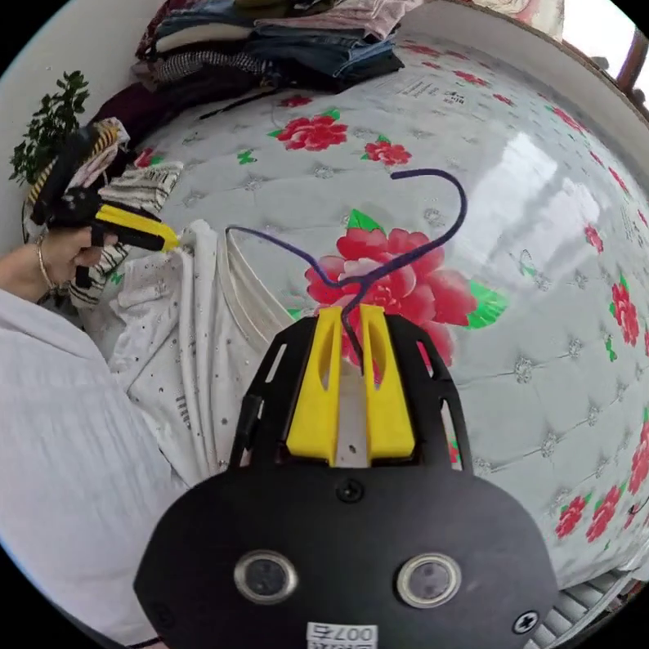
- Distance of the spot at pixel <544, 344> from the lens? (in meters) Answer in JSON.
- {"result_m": 0.216}
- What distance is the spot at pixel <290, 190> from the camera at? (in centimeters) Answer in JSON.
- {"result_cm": 30.8}
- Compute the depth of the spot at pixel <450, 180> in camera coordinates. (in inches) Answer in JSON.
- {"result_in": 11.4}
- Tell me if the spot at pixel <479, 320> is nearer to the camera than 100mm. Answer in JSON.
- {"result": false}
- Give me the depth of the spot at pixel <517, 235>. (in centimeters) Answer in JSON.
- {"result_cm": 25.7}
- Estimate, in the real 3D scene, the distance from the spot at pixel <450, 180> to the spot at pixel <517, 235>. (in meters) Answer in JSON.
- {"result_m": 0.141}
